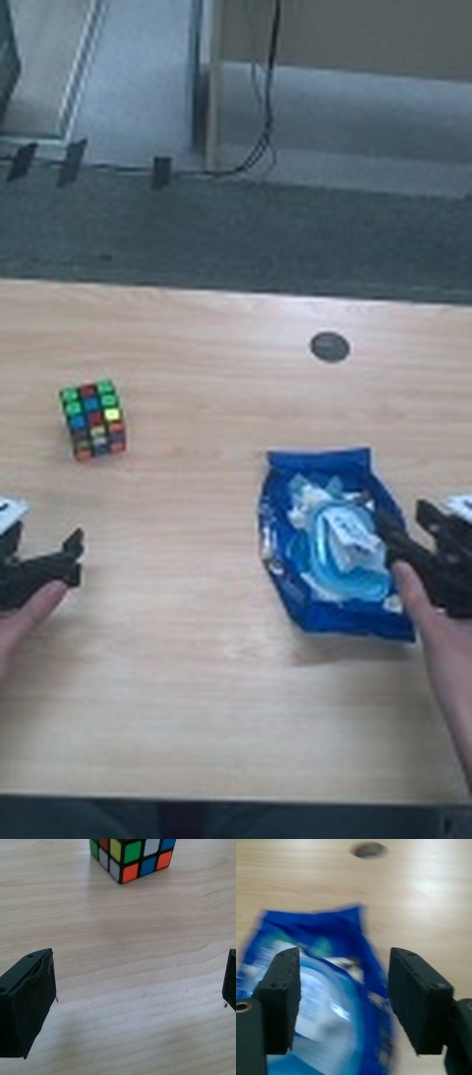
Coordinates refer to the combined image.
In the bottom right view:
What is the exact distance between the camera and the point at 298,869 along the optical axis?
33.7 cm

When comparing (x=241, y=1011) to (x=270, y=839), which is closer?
(x=241, y=1011)

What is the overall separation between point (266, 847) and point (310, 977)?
31.8cm

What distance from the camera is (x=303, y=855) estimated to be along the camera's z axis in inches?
14.18

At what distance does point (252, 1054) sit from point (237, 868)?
0.38m

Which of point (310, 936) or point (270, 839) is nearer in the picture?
point (310, 936)

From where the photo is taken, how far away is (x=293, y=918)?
0.23 metres

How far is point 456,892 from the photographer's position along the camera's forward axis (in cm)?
28.2

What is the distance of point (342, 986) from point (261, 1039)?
12.9 centimetres

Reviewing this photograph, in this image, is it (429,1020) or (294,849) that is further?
(294,849)

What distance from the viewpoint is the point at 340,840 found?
0.38 meters

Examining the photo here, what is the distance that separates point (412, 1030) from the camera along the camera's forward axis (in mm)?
81

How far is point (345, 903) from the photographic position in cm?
28.2

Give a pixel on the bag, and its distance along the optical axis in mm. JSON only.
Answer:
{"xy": [330, 947], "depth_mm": 219}

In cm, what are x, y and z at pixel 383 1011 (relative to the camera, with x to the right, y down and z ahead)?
(2.0, 3.8, 17.1)

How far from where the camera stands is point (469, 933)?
24.3 centimetres

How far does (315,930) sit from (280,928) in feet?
0.11

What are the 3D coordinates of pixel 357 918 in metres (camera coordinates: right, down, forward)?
(0.002, -0.033, 0.204)
